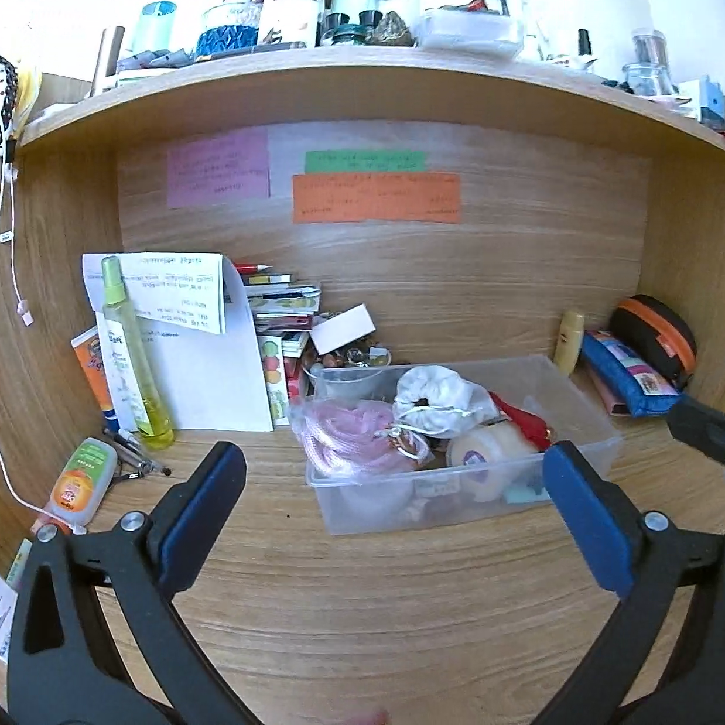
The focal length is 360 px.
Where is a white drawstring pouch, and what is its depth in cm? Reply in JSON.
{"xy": [436, 397], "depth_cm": 28.2}
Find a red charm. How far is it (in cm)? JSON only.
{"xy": [524, 423], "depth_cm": 30.8}
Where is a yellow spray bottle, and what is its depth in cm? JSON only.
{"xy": [132, 356], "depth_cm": 29.4}
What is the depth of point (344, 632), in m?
0.19
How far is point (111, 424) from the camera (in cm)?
34.2
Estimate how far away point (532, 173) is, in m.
0.42
